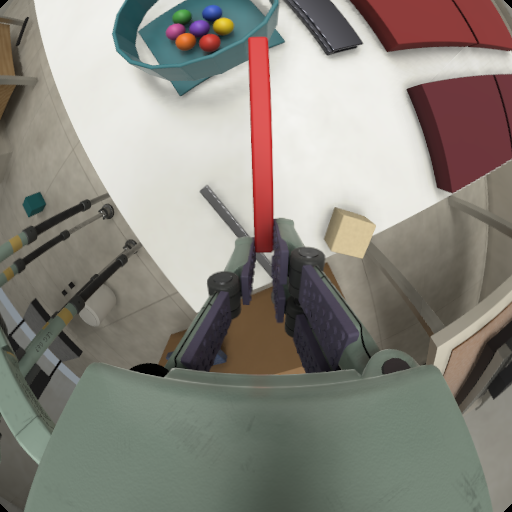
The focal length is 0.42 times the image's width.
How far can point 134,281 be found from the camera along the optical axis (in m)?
1.309

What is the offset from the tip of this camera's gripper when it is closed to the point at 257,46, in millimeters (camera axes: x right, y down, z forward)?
(-4, -125, -48)

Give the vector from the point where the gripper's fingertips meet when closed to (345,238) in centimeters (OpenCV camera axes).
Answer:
(10.6, -2.5, 12.0)

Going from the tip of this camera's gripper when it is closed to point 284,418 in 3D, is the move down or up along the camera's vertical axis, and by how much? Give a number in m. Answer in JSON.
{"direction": "down", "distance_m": 0.024}

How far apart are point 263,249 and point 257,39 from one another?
134 mm

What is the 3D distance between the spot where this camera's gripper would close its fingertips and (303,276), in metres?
0.051

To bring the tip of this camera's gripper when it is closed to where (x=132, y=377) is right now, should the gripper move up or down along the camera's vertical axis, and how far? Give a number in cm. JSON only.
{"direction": "down", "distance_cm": 2.1}

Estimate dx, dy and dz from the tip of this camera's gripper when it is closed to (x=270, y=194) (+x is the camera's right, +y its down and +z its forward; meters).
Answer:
(0.003, -0.039, -0.011)

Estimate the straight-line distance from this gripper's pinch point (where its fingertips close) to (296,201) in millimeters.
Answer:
168

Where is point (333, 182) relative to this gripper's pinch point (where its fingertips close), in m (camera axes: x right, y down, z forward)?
(0.097, -0.100, 0.127)

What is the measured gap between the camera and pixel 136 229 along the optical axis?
0.300 meters

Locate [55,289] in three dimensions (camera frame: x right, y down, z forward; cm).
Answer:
(-197.8, 33.1, 144.3)

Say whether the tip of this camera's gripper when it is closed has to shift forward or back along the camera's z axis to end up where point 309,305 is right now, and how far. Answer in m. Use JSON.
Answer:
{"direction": "back", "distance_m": 0.055}

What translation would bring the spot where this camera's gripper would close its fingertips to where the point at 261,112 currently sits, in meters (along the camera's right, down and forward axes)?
(-0.002, -0.083, -0.030)

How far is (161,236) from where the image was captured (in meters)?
0.304

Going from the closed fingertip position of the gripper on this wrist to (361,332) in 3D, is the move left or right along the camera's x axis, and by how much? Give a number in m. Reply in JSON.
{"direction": "right", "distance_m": 0.024}

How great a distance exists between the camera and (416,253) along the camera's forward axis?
1121 mm

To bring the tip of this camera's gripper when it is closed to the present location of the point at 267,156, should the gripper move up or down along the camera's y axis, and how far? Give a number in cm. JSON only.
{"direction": "up", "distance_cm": 5.9}
